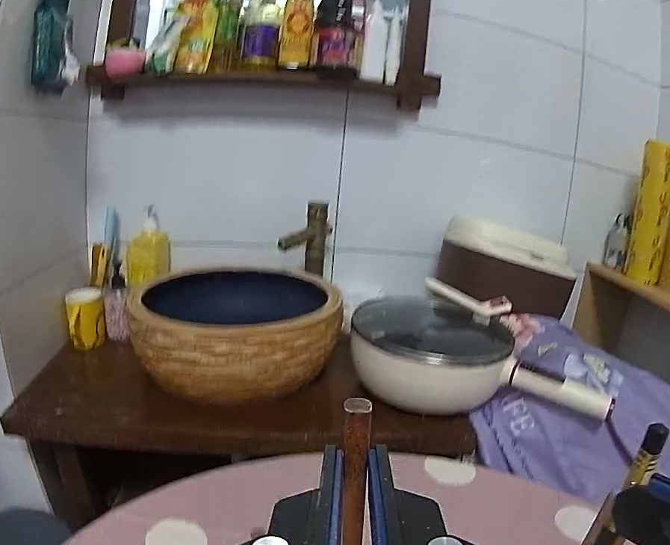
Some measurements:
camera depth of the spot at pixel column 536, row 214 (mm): 1090
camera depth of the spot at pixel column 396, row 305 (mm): 829
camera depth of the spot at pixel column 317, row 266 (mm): 984
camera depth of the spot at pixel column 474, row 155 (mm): 1038
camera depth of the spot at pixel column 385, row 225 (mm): 1060
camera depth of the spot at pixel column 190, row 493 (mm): 492
